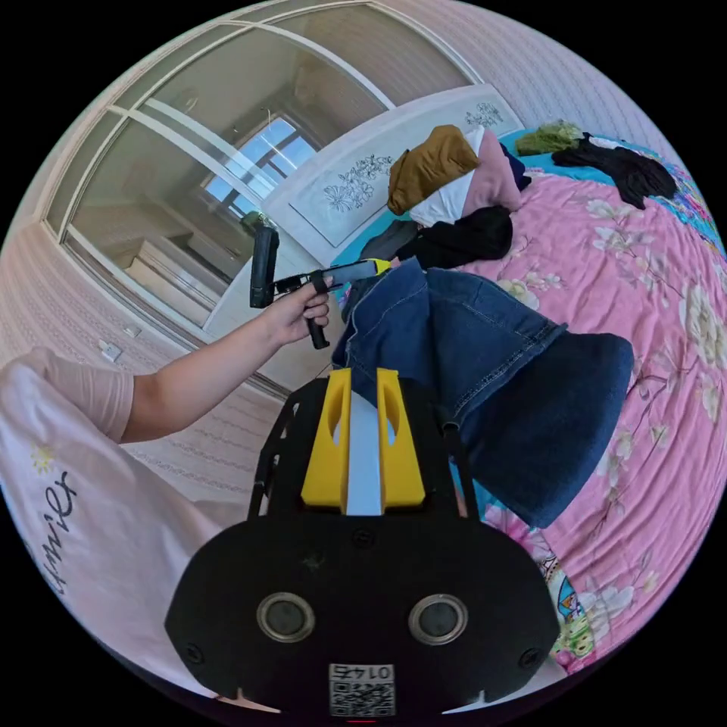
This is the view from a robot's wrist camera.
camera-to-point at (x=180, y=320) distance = 43.1 inches.
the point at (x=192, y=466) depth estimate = 30.2 inches.
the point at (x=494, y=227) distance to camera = 13.2 inches.
